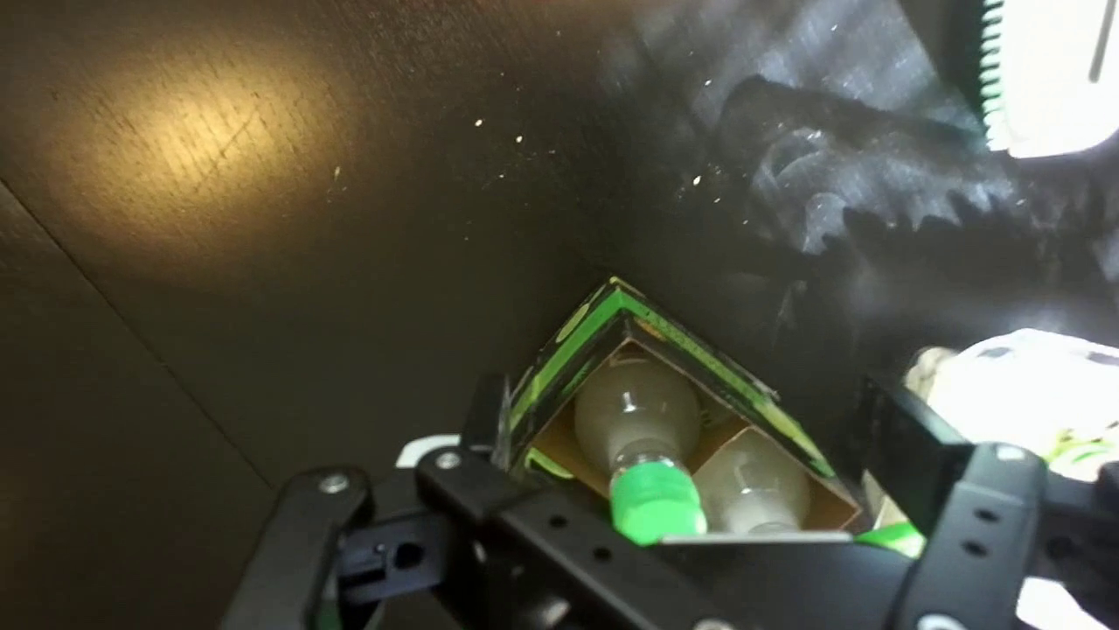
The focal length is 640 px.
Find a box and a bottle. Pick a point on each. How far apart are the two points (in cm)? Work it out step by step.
Box: pixel (615, 322), depth ≈ 24.8 cm
Bottle: pixel (635, 401), depth ≈ 23.0 cm
Offset in the image plane ≈ 2.9 cm
Depth offset = 24.8 − 23.0 = 1.8 cm
Straight-line distance = √(offset in the image plane² + depth offset²) = √(2.9² + 1.8²) = 3.4 cm
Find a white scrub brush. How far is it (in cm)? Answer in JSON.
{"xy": [1051, 38], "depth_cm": 25.1}
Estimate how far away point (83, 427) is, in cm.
36.9
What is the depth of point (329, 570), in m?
0.088
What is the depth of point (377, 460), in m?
0.368
